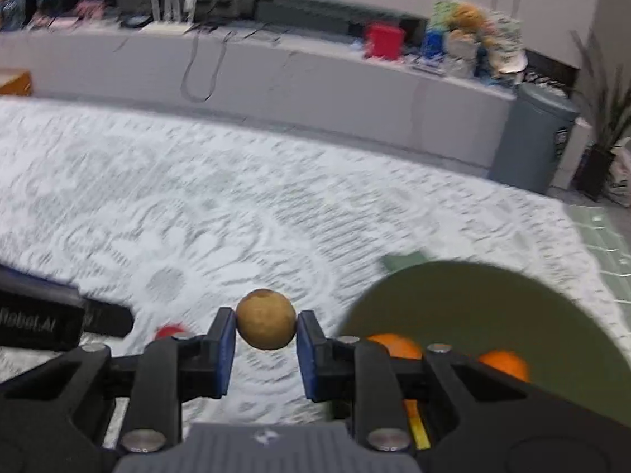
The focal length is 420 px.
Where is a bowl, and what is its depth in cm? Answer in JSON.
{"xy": [496, 297], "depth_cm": 23.4}
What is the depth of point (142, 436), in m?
0.06
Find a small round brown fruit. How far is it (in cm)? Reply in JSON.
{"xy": [266, 318], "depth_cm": 14.3}
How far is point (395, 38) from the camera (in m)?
1.46
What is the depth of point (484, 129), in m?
1.43
